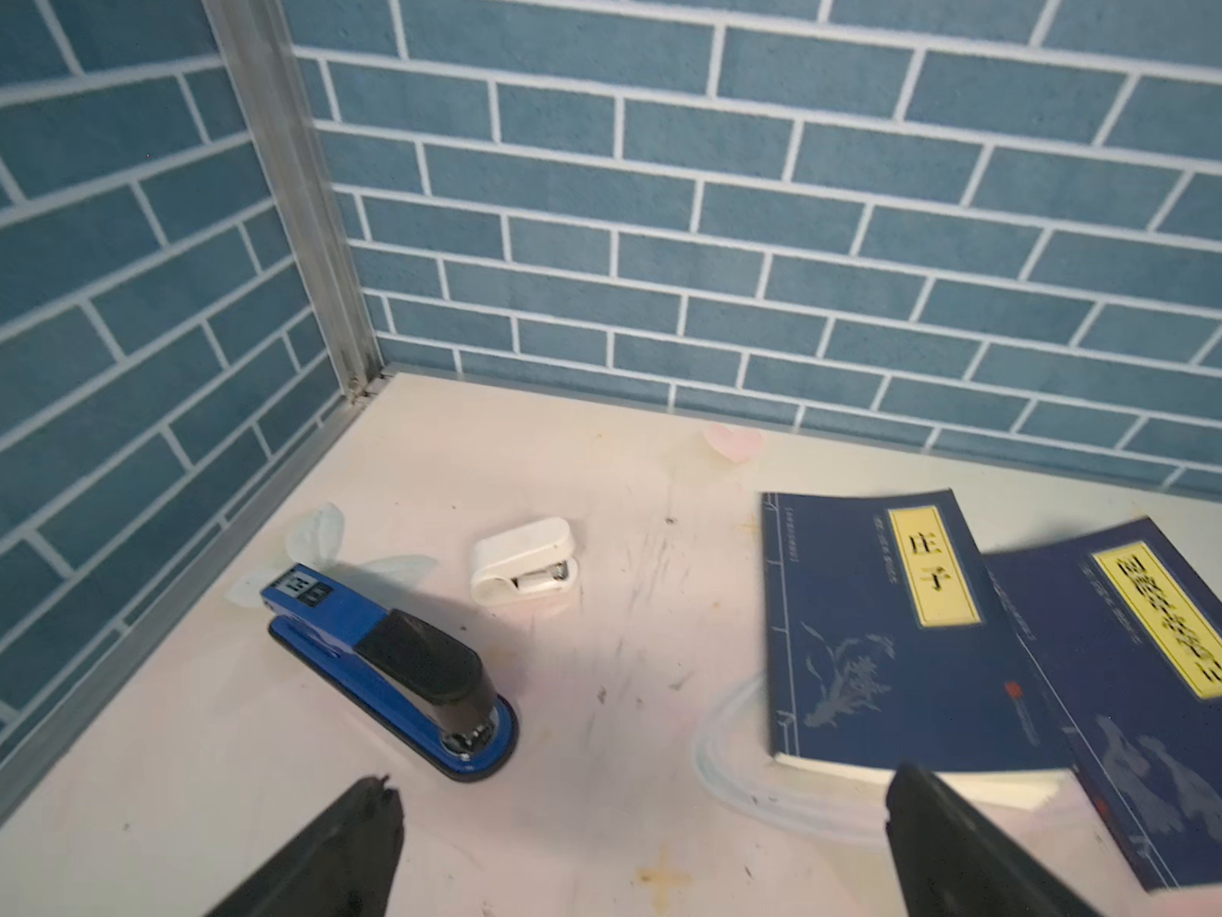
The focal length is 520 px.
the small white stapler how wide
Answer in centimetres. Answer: 5.9 centimeters wide.
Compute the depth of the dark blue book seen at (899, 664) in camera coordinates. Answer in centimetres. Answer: Estimated at 28.5 centimeters.
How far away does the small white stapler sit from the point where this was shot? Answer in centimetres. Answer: 30.1 centimeters, roughly.
